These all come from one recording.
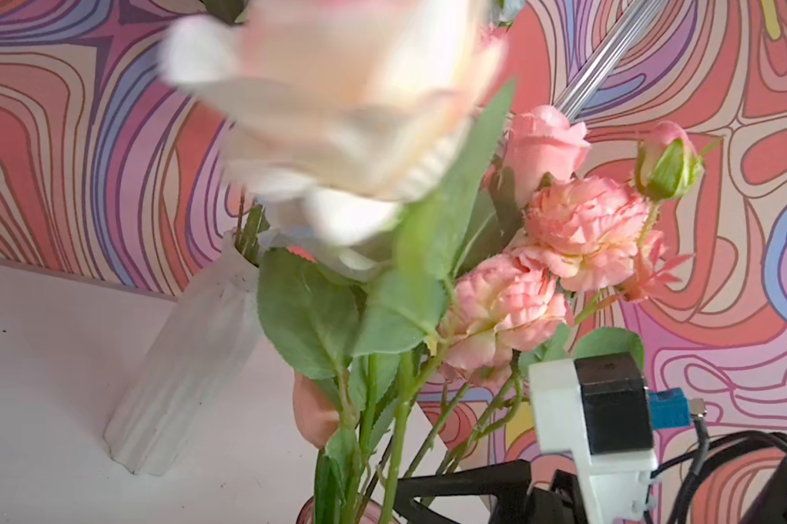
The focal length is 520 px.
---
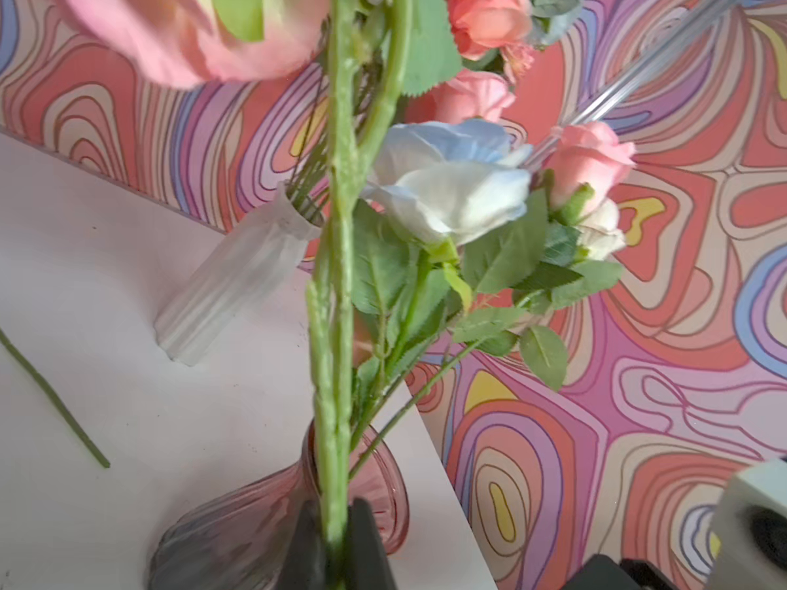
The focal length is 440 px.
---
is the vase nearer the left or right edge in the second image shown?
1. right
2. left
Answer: 2
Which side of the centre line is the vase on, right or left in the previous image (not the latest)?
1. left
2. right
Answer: 1
